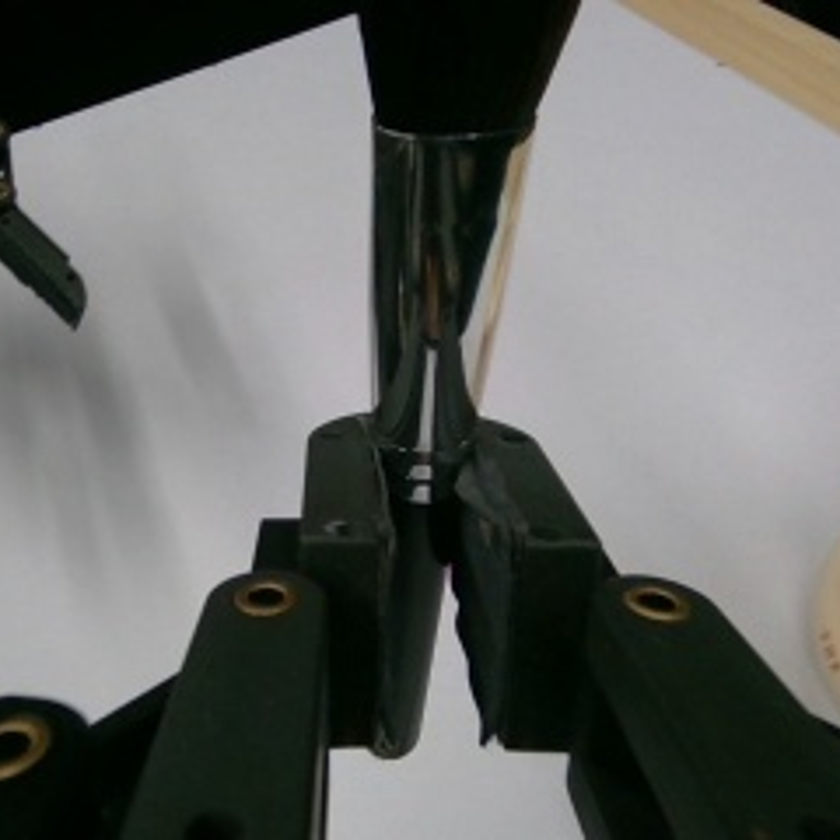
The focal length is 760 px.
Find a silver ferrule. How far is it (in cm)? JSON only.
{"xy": [449, 180], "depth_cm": 7.1}
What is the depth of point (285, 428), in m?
0.322
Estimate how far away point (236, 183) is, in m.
0.433
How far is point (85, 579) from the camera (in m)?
0.293
